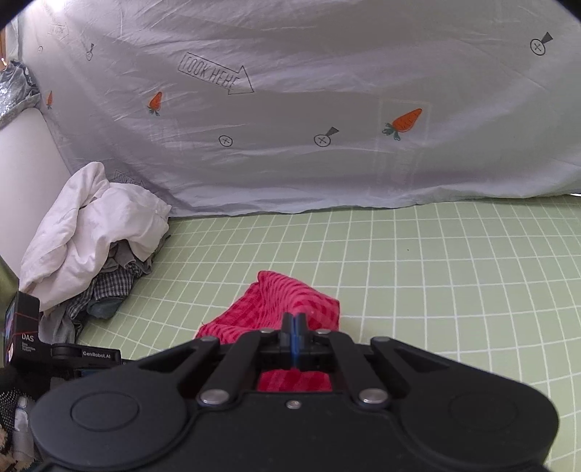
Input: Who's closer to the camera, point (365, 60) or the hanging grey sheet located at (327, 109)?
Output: point (365, 60)
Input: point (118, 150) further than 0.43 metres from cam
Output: yes
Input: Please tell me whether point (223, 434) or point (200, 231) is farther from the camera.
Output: point (200, 231)
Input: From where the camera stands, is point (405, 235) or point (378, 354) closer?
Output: point (378, 354)
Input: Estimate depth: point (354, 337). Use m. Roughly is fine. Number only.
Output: 0.30
